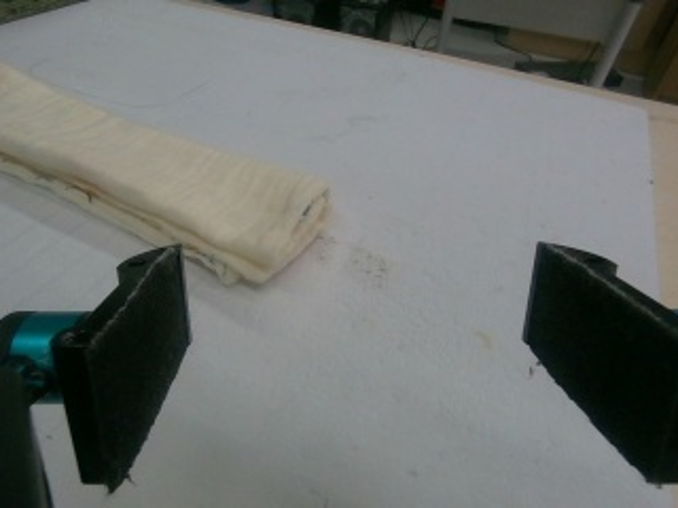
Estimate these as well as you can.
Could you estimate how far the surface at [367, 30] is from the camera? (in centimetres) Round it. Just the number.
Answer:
172
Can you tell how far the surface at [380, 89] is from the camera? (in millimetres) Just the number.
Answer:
380
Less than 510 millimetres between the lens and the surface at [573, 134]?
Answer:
Yes.
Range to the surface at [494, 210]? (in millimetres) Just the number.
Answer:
270
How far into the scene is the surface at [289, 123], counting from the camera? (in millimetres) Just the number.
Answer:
327
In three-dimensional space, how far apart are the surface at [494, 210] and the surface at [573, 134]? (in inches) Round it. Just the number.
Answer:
5
